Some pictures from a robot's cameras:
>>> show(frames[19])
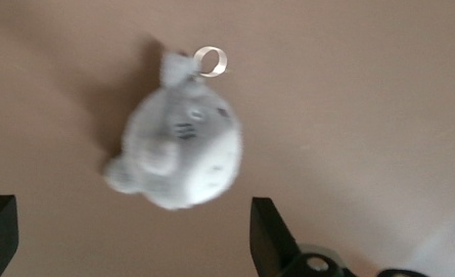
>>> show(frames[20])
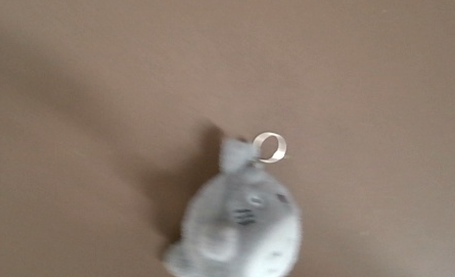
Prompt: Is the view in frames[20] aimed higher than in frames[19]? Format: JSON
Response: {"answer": "yes"}

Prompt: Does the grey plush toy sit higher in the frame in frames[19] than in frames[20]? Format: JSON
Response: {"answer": "yes"}

